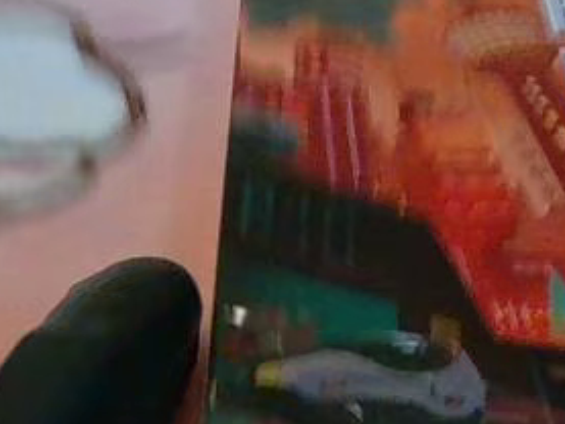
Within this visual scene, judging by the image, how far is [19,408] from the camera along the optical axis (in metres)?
0.07

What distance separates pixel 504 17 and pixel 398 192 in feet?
0.14

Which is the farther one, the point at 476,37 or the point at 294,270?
the point at 476,37

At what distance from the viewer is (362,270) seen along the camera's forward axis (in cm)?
10.6

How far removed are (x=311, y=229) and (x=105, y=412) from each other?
43 mm

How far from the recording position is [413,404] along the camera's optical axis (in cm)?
9.4

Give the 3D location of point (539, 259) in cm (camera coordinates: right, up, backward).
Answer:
(3.4, -0.6, -10.7)

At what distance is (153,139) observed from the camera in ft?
0.44

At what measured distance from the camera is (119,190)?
0.420ft

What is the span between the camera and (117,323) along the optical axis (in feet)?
0.29

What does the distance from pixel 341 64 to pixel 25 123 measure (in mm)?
53

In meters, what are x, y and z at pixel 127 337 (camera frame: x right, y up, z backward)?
(-0.016, -0.013, -0.086)

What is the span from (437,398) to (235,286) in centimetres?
2.9

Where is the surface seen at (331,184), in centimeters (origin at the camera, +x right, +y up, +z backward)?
(0.7, 0.4, -11.6)

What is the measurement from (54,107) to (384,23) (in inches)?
2.24

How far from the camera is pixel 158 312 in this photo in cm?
9.4

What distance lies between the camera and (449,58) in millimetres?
132

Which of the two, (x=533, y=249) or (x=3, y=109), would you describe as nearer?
(x=533, y=249)

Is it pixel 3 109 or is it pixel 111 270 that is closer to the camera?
pixel 111 270

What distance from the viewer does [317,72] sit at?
0.430 ft
